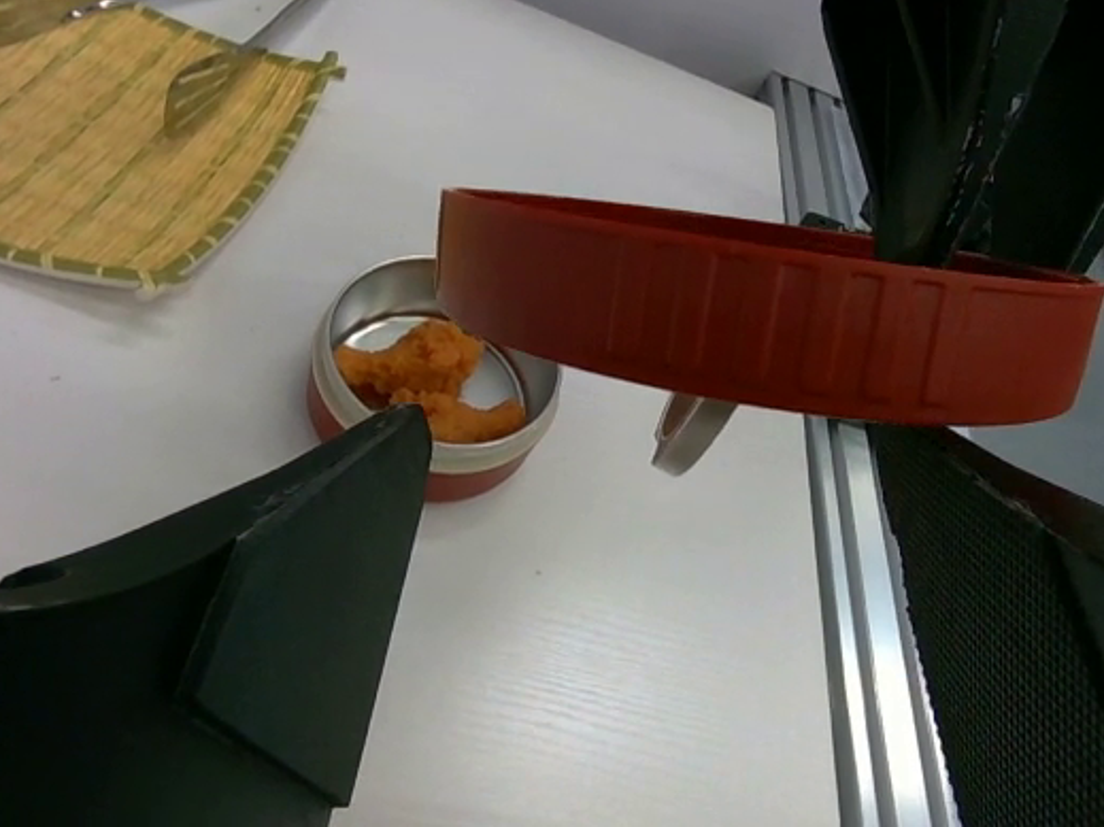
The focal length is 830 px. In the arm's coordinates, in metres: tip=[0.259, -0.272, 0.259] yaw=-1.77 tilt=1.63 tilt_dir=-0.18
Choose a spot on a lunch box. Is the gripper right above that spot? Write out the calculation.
Lunch box: at (326, 368)
Going straight down, the gripper lands at: (419, 778)
Offset right in the image ~ -0.075 m
Offset up in the image ~ 0.141 m
Image right, in the arm's axes = (cos(yaw), sin(yaw)) = (cos(-1.77), sin(-1.77)) = (-0.198, -0.980)
Image up, in the arm's axes = (-sin(yaw), cos(yaw)) = (0.980, -0.198)
Move = offset right * image right + offset up * image up = -0.075 * (-0.198, -0.980) + 0.141 * (0.980, -0.198) = (0.153, 0.046) m
New position = tip + move = (0.259, -0.272) + (0.153, 0.046) = (0.412, -0.226) m
Length of the move = sqrt(0.153**2 + 0.046**2) = 0.160 m
Lined up (within 0.02 m)? 0.160 >= 0.02, so no
